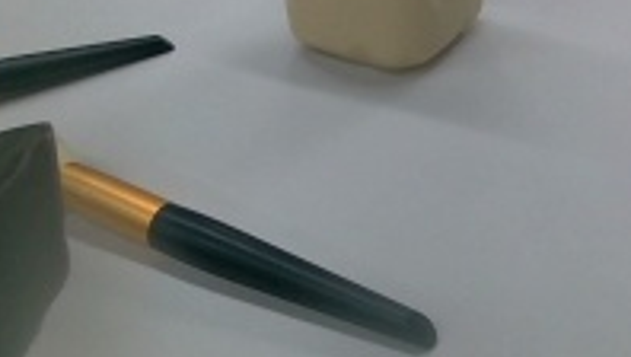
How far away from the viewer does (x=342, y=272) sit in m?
0.228

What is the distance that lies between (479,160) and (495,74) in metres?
0.066

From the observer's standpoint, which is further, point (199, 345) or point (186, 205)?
point (186, 205)

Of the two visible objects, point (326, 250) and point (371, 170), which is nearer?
point (326, 250)

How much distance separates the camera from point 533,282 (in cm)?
21.6

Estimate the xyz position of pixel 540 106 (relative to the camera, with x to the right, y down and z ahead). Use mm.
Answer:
(95, -31, 290)

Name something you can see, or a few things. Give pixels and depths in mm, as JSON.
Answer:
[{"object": "smaller brush", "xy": [266, 272], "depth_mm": 220}]

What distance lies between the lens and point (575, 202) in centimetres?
24.2

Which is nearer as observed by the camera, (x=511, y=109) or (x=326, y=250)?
(x=326, y=250)

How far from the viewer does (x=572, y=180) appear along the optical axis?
0.251 m

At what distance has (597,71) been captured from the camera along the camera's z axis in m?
0.305

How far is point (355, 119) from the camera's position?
0.296 metres

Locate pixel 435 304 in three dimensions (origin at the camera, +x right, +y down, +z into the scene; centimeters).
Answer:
(3.6, 3.8, 21.4)

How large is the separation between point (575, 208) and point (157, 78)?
0.206 meters

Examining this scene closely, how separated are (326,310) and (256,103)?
0.130 metres

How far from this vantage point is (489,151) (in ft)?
0.883

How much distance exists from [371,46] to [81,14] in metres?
0.201

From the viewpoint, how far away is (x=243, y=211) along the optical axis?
0.843ft
